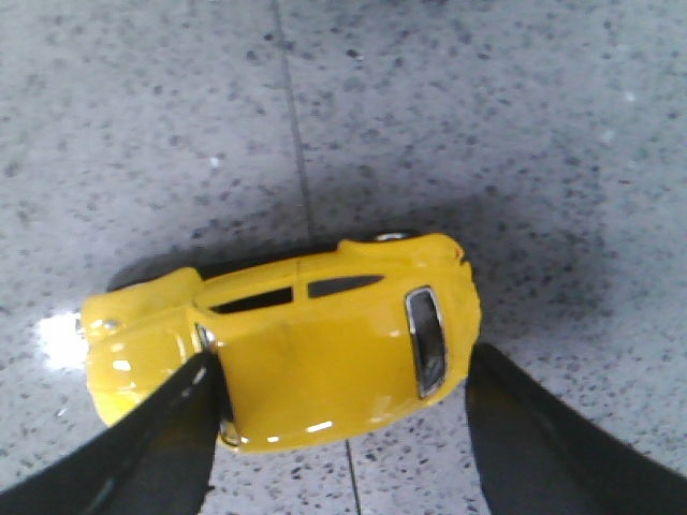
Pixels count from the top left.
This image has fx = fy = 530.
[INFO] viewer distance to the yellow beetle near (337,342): 11 cm
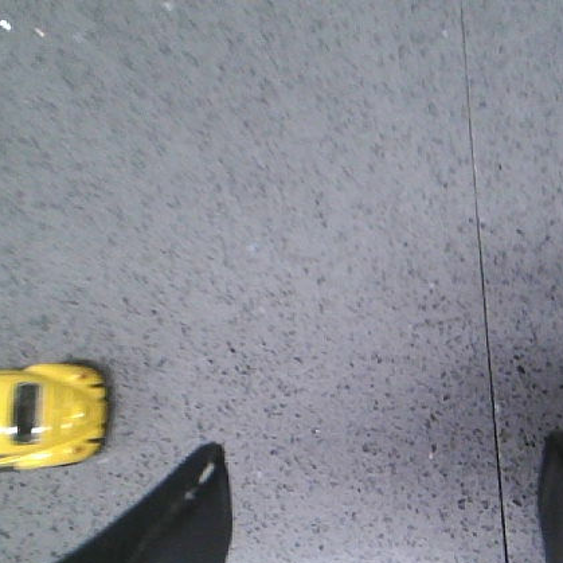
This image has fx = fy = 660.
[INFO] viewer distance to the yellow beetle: 28 cm
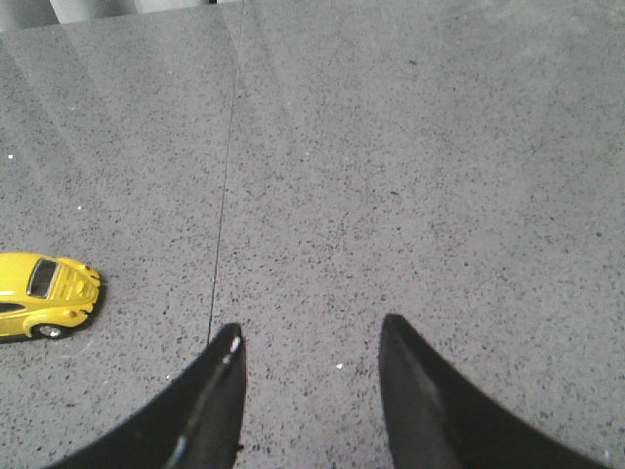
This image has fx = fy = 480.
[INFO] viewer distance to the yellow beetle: 28 cm
